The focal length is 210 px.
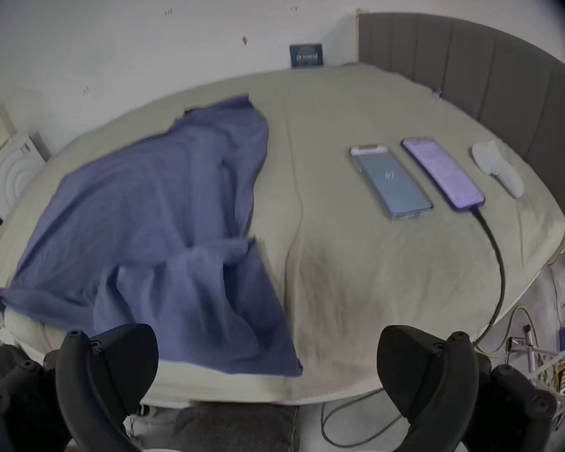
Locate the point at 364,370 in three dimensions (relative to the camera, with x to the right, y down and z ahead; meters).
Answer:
(0.065, 0.110, 0.126)

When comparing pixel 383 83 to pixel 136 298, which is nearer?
pixel 136 298

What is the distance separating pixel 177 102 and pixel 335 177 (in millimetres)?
643

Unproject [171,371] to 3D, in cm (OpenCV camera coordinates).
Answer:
(-9.2, 12.5, 13.1)

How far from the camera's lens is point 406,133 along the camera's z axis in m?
0.299

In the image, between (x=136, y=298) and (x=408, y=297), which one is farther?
(x=136, y=298)

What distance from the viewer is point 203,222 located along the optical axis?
0.682ft

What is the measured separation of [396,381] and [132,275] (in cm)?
26.2

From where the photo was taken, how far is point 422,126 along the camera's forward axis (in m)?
0.311

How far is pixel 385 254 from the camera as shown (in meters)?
0.177

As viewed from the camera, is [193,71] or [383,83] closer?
[383,83]

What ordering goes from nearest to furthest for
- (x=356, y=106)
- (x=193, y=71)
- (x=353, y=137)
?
(x=353, y=137), (x=356, y=106), (x=193, y=71)

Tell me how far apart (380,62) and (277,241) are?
96.6 cm

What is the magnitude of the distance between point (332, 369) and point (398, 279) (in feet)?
0.303

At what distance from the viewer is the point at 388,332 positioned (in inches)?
4.13

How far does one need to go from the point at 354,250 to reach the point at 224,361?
14.3 cm

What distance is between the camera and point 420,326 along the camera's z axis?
134 mm

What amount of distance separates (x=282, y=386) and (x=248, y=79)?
830mm

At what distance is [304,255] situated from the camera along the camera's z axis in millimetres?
183

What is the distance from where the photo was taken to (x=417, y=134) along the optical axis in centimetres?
29.5

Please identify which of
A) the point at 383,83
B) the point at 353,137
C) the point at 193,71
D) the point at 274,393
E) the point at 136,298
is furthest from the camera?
the point at 193,71

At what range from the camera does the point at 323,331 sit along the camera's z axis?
143 millimetres

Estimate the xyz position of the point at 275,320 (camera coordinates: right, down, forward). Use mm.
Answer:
(-5, 70, 145)
